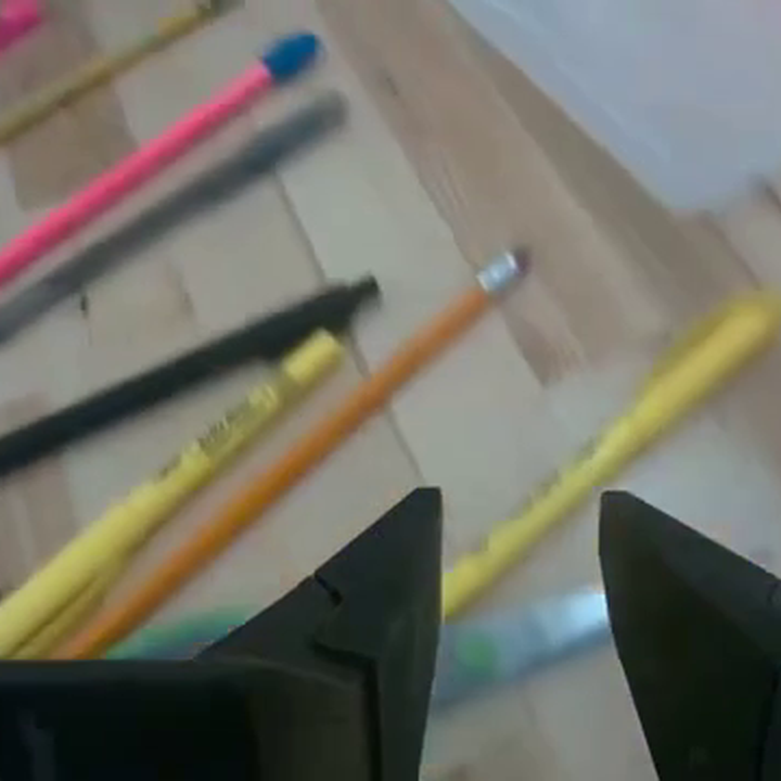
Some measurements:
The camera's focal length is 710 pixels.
Is the gripper going to be short of the black pen at pixel 267,337 even after moving 0.07 m in the direction it points?
Answer:
Yes
What's the straight-line gap from fingertip to the orange pencil at pixel 118,621? Roughly is fine.
Answer:
About 0.13 m
The black pen at pixel 267,337, left of the hand or right of it?
Answer:
Left
